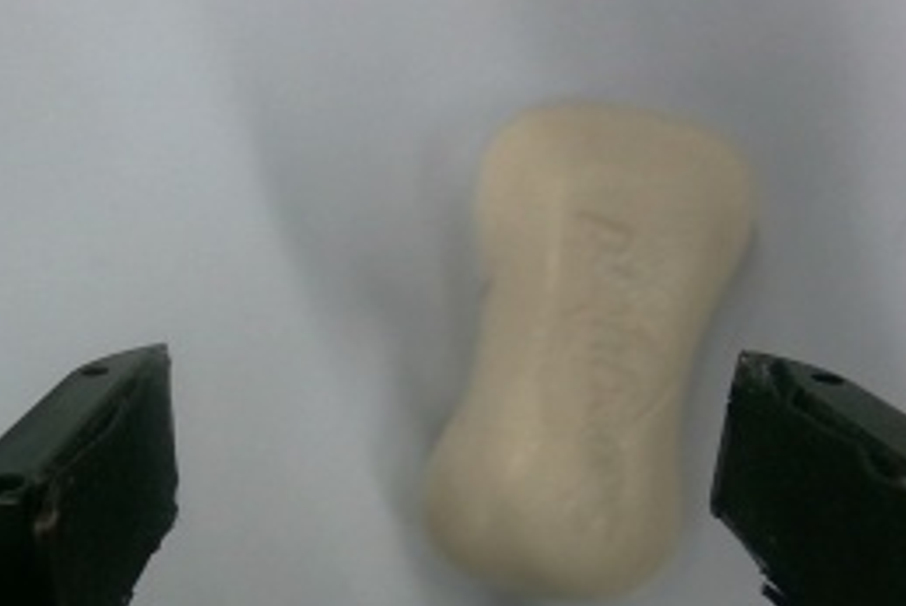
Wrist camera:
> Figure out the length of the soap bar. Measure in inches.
3.6
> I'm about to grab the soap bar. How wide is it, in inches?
1.5
